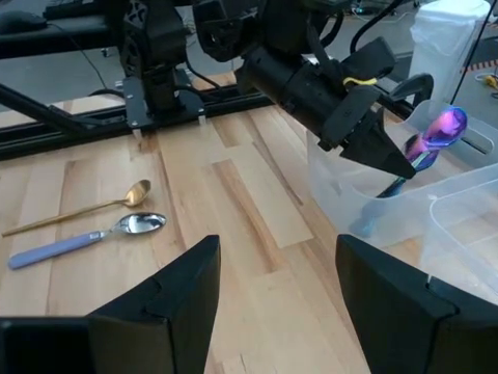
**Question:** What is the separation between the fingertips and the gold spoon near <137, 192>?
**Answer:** 338 millimetres.

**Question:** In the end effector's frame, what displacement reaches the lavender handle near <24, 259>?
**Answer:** Left 249 millimetres, down 135 millimetres and forward 206 millimetres.

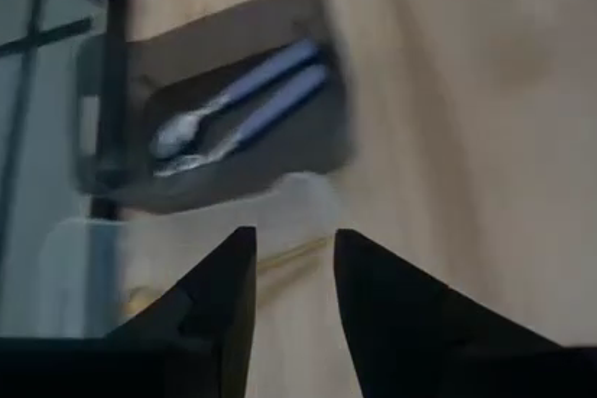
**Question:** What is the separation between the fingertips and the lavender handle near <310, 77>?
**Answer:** 275 millimetres.

